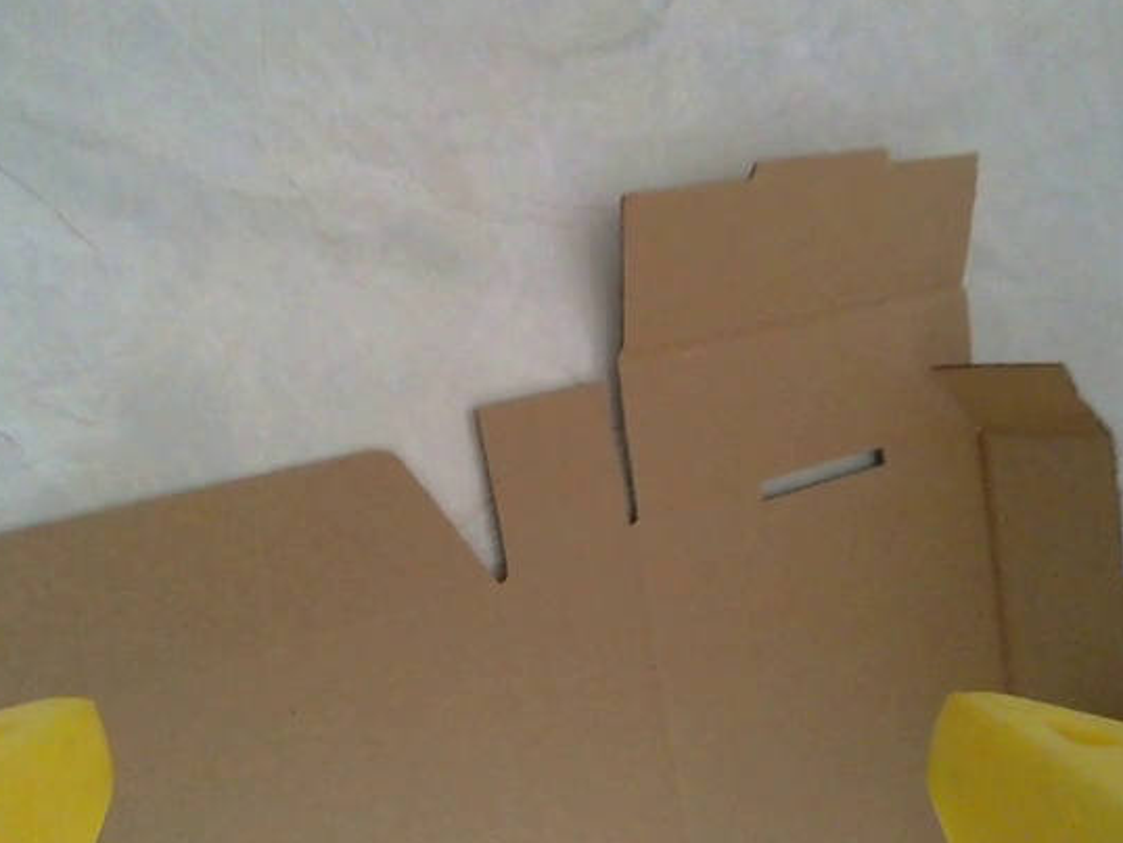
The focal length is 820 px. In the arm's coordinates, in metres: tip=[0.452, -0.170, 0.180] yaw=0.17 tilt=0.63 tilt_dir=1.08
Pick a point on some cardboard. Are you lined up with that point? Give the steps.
Cardboard: pixel (663, 728)
Where the gripper would land, going straight down: (294, 567)
Gap right in the picture ≈ 0.124 m
Gap up in the picture ≈ -0.064 m
Picture right, in the arm's axes = (cos(yaw), sin(yaw)) = (cos(0.17), sin(0.17)) = (0.986, 0.169)
Picture up, in the arm's axes = (-sin(yaw), cos(yaw)) = (-0.169, 0.986)
Move = gap right × picture right + gap up × picture up = 0.124 × (0.986, 0.169) + (-0.064) × (-0.169, 0.986) = (0.133, -0.042) m
Goal = tip + move = (0.452, -0.170) + (0.133, -0.042) = (0.585, -0.212) m
Distance to move = √(0.133² + (-0.042)²) = 0.139 m
Lined up (within 0.02 m)? 0.139 ≥ 0.02, so no
